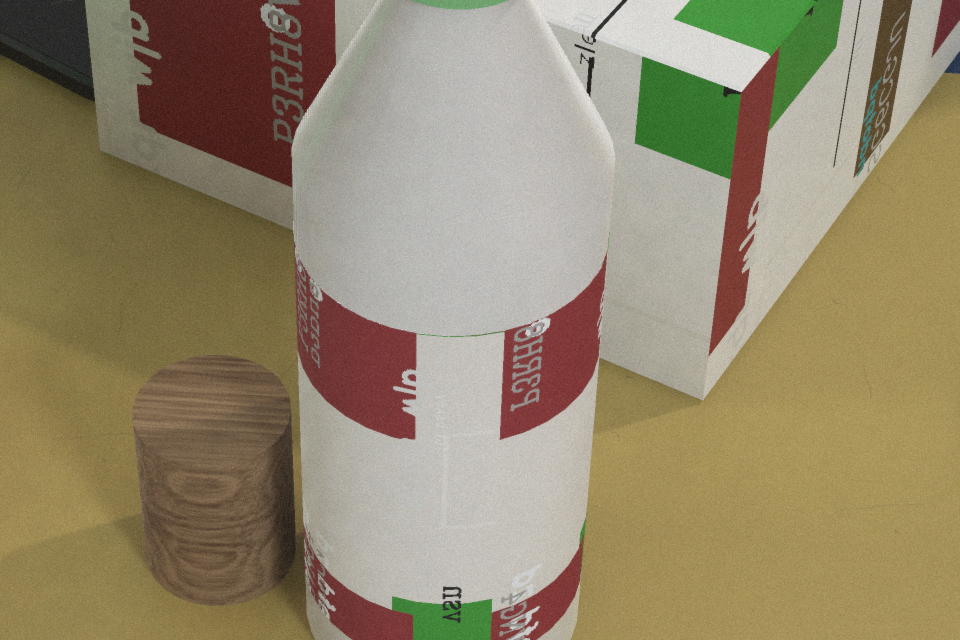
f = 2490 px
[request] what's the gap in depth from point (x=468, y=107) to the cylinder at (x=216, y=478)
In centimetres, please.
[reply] 9.1 cm
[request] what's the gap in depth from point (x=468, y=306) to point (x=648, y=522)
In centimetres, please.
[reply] 12.6 cm
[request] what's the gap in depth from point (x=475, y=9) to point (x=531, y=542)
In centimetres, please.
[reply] 7.9 cm
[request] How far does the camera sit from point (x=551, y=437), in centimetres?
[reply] 50.7 cm
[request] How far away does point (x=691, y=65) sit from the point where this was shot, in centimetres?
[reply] 56.5 cm
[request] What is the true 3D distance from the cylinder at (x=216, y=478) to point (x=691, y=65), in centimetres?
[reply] 14.2 cm
